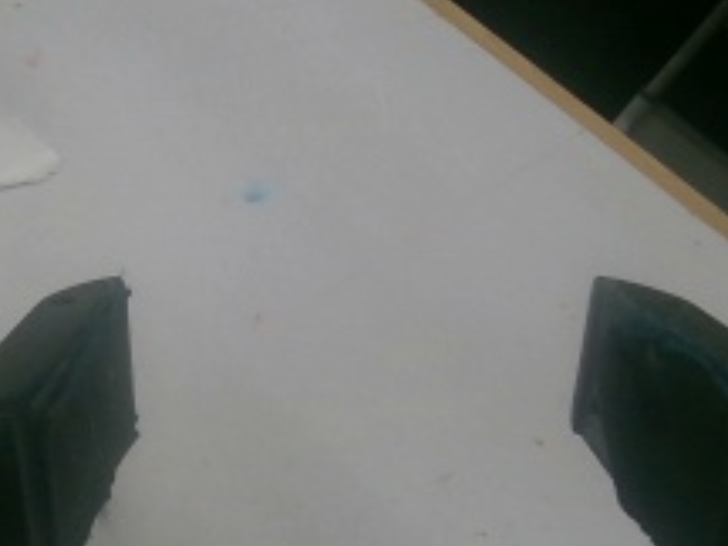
the surface at (42, 146) / the surface at (443, 21) distance: 12.6 inches.
the surface at (21, 537) / the surface at (267, 375) distance: 5.6 inches.
the surface at (379, 55) / the surface at (601, 149) distance: 5.8 inches.
the surface at (21, 537) camera distance: 2.6 inches.
